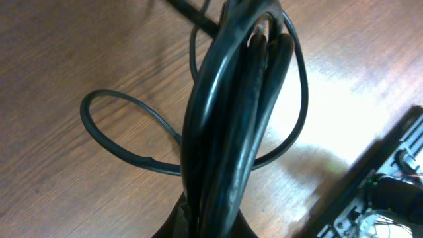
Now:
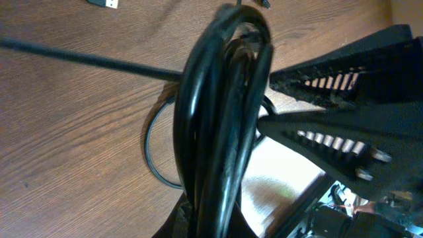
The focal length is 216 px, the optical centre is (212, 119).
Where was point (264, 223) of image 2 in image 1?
[305, 204]
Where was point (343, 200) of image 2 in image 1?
[414, 168]
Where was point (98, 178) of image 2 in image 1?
[103, 177]
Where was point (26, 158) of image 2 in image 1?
[30, 166]
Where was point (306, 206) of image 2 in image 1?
[360, 180]
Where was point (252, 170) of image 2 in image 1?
hidden
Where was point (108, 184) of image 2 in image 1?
[115, 182]
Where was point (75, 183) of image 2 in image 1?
[81, 184]
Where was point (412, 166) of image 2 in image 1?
moved
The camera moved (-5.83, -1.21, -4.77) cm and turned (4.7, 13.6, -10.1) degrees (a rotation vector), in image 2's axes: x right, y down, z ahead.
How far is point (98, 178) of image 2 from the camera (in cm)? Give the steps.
In image 1: (103, 177)
Lens distortion: small
Without the rotation = (103, 177) rotated by (-4.7, -13.6, 10.1) degrees = (12, 179)
Disparity in x = 12 - 98 = -86 px
Pixels from centre = 12 - 212 = -200 px
Depth = (focal length * move right - pixels from centre * move ahead) / disparity = (216 * (-5.83) - (-200) * (-4.77)) / (-86) = (-1259.28 - 954) / (-86) = -2213.28 / (-86) = 25.7 cm
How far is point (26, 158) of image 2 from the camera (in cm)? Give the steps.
In image 1: (30, 166)
Lens distortion: small
Without the rotation = (30, 166) rotated by (-4.7, -13.6, 10.1) degrees = (-97, 153)
Disparity in x = -97 - 26 = -123 px
Pixels from centre = -97 - 212 = -309 px
Depth = (focal length * move right - pixels from centre * move ahead) / disparity = (216 * (-5.83) - (-309) * (-4.77)) / (-123) = (-1259.28 - 1473.93) / (-123) = -2733.21 / (-123) = 22.2 cm
